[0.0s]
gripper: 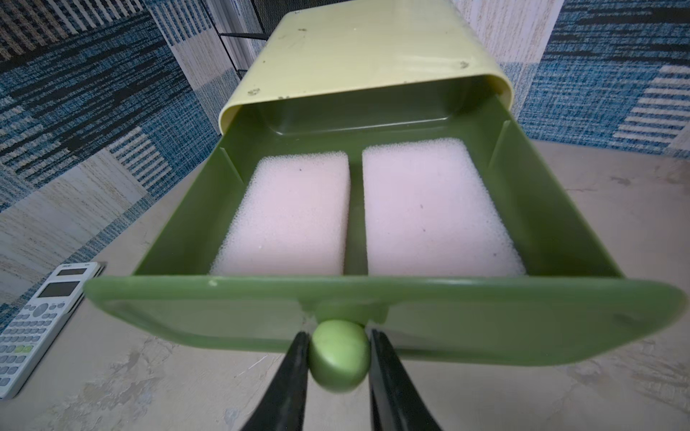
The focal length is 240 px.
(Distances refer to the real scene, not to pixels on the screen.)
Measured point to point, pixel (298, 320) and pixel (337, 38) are 0.217m apart.
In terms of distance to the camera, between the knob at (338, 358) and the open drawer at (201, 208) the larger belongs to the open drawer.
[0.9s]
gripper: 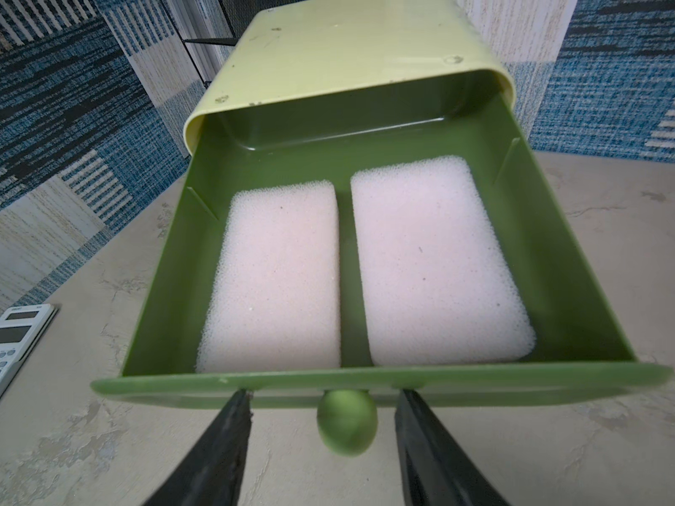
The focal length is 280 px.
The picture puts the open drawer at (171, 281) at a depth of 0.152m.
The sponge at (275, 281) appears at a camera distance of 0.161m.
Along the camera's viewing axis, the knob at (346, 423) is 0.100m out.
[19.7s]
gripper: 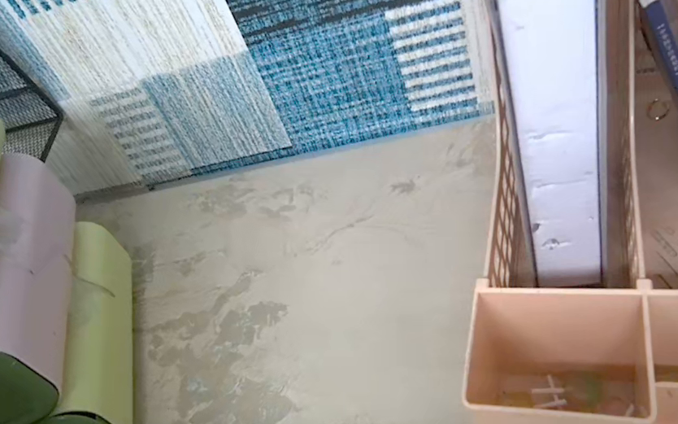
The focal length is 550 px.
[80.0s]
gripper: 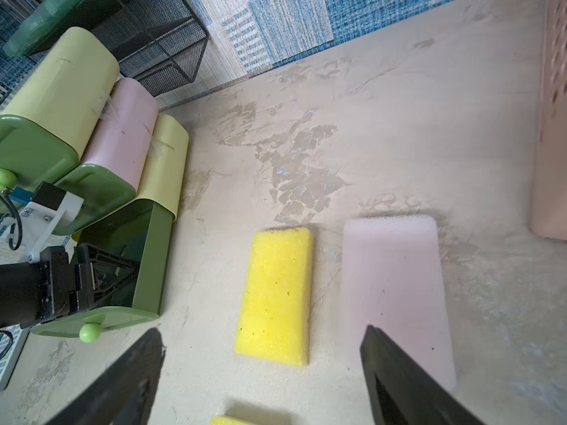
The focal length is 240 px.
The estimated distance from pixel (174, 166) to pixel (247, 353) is 0.309m.
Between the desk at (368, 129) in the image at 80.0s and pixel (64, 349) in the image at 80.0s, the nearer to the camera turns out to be the desk at (368, 129) in the image at 80.0s.
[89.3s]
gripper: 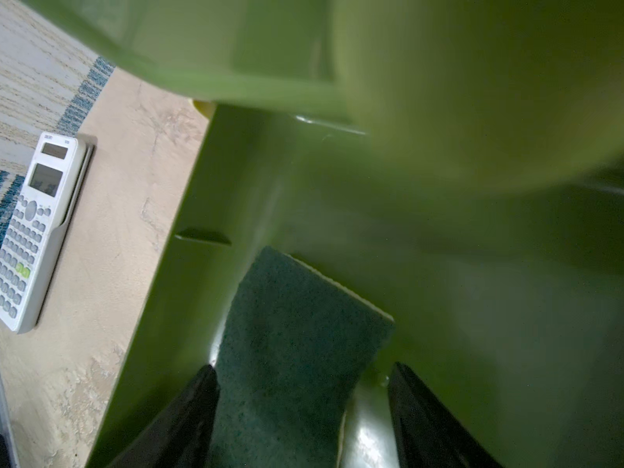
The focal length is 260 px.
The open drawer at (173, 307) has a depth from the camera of 0.130m.
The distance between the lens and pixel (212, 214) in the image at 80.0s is 0.356m.
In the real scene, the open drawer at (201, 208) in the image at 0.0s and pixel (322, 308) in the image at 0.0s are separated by 0.111m, point to point.
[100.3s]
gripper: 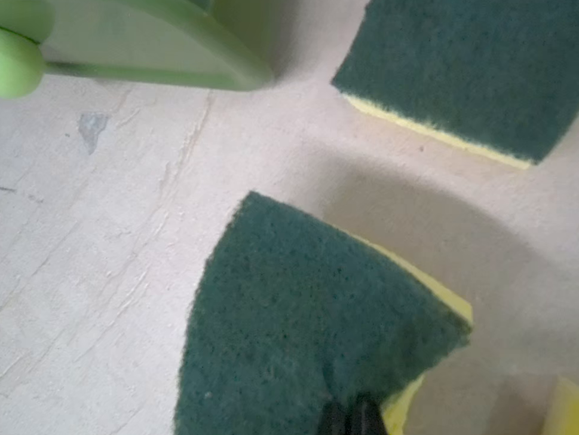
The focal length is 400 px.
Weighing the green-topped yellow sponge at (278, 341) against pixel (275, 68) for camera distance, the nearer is the green-topped yellow sponge at (278, 341).
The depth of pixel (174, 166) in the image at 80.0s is 0.400m.
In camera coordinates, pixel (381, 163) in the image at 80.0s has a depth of 0.273m.
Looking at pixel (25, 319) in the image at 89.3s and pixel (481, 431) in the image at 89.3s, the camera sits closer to pixel (481, 431) in the image at 89.3s.
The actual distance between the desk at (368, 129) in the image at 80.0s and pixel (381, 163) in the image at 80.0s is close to 0.054m.
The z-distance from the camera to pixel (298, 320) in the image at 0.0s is 0.097m.
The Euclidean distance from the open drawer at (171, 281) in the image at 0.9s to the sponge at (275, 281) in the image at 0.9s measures 0.057m.
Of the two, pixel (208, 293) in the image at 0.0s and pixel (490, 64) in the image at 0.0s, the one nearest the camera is pixel (208, 293) in the image at 0.0s.
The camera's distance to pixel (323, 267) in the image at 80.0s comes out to 0.249m.
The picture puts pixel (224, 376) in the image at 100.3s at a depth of 0.115m.
